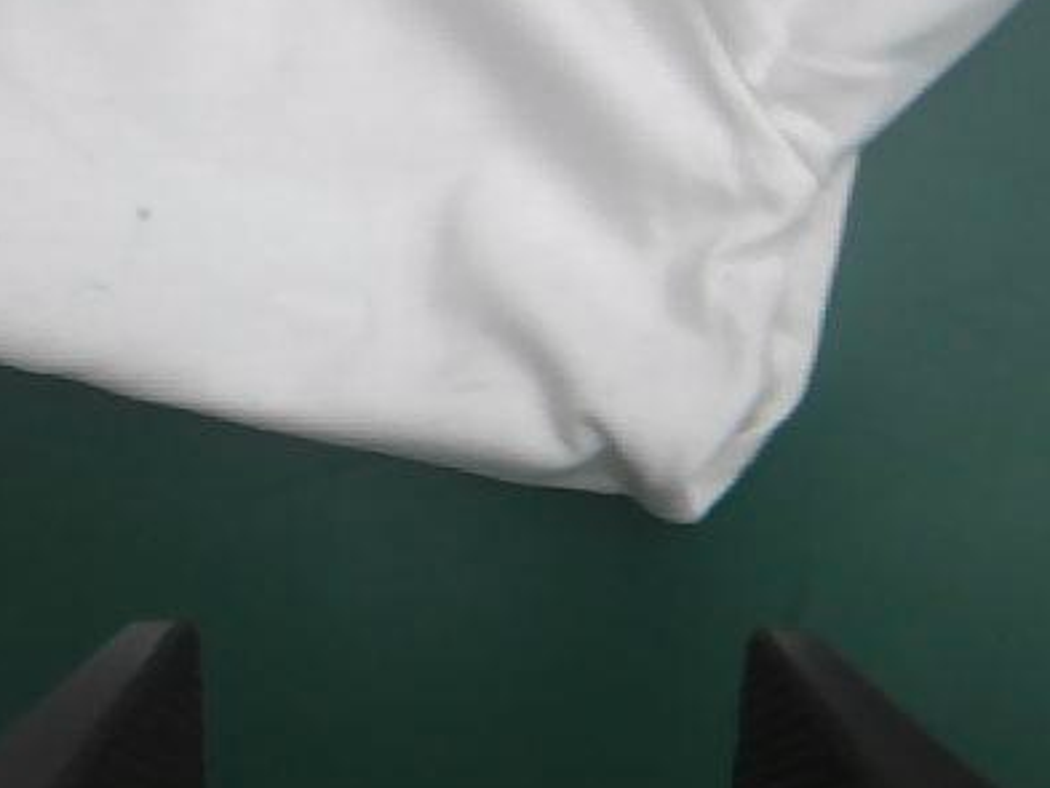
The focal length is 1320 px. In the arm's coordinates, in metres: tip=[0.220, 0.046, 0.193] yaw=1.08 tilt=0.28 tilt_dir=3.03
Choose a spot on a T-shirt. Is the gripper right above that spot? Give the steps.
T-shirt: at (423, 126)
Spot straight below the gripper: (527, 489)
Offset right in the picture: about -0.020 m
Offset up in the picture: about 0.063 m
Picture right, in the arm's axes = (cos(yaw), sin(yaw)) = (cos(1.08), sin(1.08)) = (0.471, 0.882)
Picture up, in the arm's axes = (-sin(yaw), cos(yaw)) = (-0.882, 0.471)
Move = offset right * picture right + offset up * picture up = -0.020 * (0.471, 0.882) + 0.063 * (-0.882, 0.471) = (-0.065, 0.012) m
Goal = tip + move = (0.220, 0.046) + (-0.065, 0.012) = (0.155, 0.058) m
Length of the move = sqrt((-0.065)^2 + 0.012^2) = 0.066 m
Lined up (within 0.02 m)? 0.066 >= 0.02, so no
